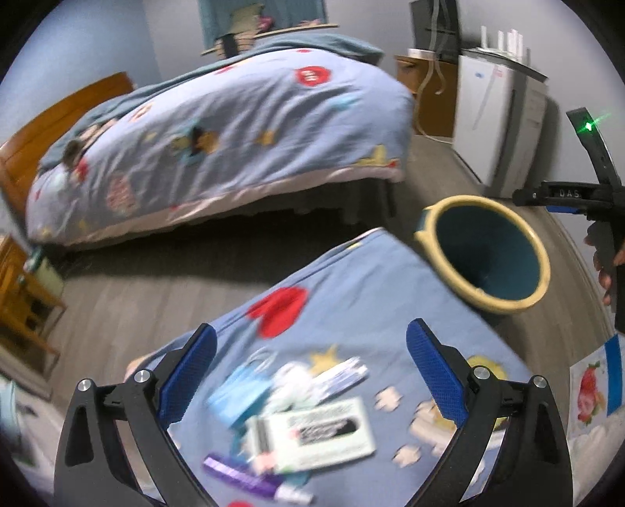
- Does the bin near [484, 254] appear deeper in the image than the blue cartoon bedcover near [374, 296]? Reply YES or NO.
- YES
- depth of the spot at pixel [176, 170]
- About 51.8 cm
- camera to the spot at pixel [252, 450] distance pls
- About 18.6 cm
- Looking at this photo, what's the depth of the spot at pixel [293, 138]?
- About 43.2 cm
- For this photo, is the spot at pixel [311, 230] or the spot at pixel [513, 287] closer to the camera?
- The spot at pixel [513, 287]
